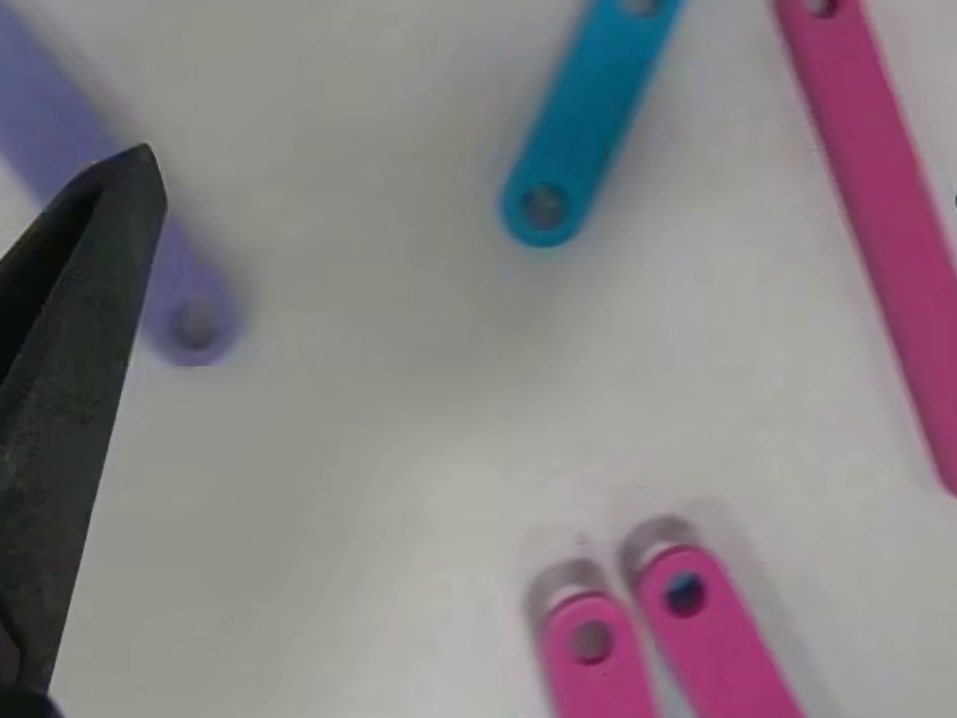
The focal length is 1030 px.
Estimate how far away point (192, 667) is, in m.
0.204
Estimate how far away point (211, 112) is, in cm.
21.1
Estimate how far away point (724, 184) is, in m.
0.229
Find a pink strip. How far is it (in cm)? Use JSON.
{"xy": [853, 103], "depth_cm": 22.8}
